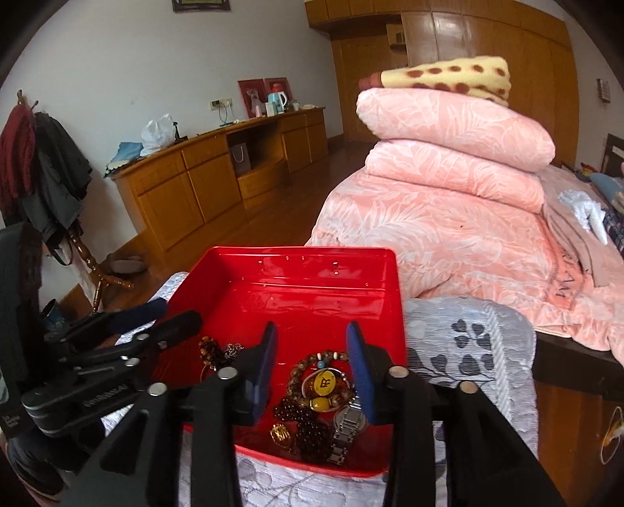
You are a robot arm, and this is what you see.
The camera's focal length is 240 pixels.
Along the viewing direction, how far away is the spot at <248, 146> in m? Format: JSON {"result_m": 1.88}
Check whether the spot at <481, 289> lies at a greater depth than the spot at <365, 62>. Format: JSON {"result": false}
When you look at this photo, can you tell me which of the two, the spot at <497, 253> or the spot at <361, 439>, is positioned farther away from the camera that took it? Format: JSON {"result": "spot at <497, 253>"}
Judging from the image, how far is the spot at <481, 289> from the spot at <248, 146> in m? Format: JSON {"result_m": 2.03}
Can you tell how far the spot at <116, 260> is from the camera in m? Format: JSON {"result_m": 1.29}
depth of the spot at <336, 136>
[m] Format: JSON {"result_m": 3.50}
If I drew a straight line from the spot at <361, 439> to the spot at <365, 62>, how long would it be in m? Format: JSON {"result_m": 4.12}
